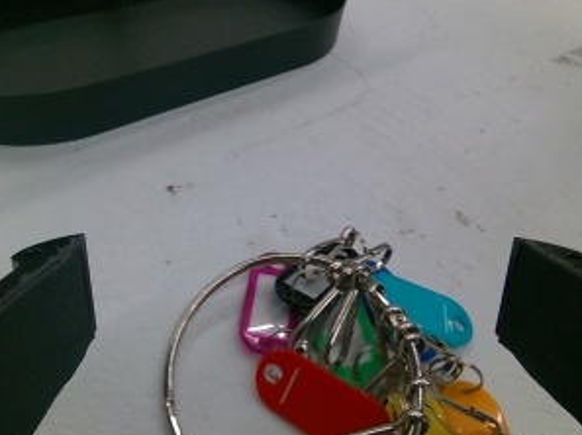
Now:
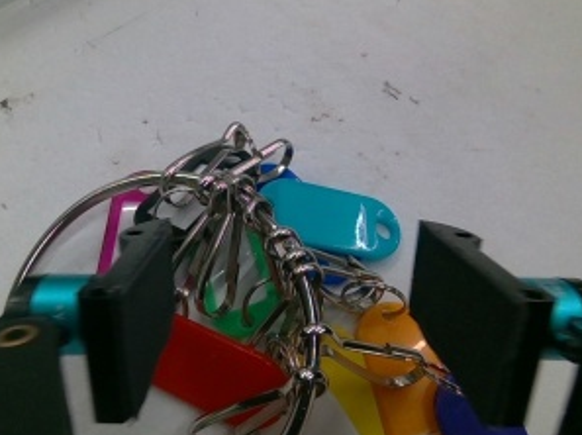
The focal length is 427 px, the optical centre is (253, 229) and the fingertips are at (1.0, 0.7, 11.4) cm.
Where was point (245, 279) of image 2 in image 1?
[355, 344]
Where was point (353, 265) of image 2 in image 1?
[441, 344]
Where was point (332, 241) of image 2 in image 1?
[421, 326]
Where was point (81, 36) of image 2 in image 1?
[226, 147]
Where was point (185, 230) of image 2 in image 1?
[314, 299]
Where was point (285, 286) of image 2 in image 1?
[393, 351]
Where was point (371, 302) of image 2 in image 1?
[451, 378]
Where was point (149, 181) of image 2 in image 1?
[280, 260]
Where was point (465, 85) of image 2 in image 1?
[522, 222]
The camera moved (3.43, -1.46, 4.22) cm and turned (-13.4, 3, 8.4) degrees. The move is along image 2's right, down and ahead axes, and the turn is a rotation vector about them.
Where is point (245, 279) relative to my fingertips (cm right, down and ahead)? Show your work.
Same point in image 1: (355, 344)
Lens distortion: small
Corrected for the turn = (355, 344) rotated by (13.4, -3, -8.4) degrees = (337, 227)
Disparity in x = 337 - 245 = 92 px
Pixels from centre = 337 - 253 = 84 px
Depth = (focal length × move right - pixels from centre × move ahead) / disparity = (427 × 3.43 - 84 × 4.22) / 92 = (1464.61 - 354.48) / 92 = 1110.13 / 92 = 12.1 cm
Right of the camera = (x - centre x) × depth / focal length = (245 - 253) × 12.1 / 427 = -0.2 cm
Down from the camera = (y - centre y) × depth / focal length = (279 - 229) × 12.1 / 427 = 1.4 cm
Offset = (right, down, depth) - fingertips = (-0.2, 1.4, 12.1) - (1.0, 0.7, 11.4) = (-1.2, 0.7, 0.7) cm
Would closing now pinch that exact spot? maybe
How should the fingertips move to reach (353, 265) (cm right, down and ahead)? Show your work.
Same point in image 1: (441, 344)
Lens distortion: small
Corrected for the turn = (441, 344) rotated by (13.4, -3, -8.4) degrees = (417, 215)
Disparity in x = 417 - 353 = 64 px
Pixels from centre = 417 - 253 = 164 px
Depth = (focal length × move right - pixels from centre × move ahead) / disparity = (427 × 3.43 - 164 × 4.22) / 64 = (1464.61 - 692.08) / 64 = 772.53 / 64 = 12.1 cm
Right of the camera = (x - centre x) × depth / focal length = (353 - 253) × 12.1 / 427 = 2.8 cm
Down from the camera = (y - centre y) × depth / focal length = (265 - 229) × 12.1 / 427 = 1.0 cm
Offset = (right, down, depth) - fingertips = (2.8, 1.0, 12.1) - (1.0, 0.7, 11.4) = (1.8, 0.3, 0.7) cm
Would closing now pinch that exact spot? maybe
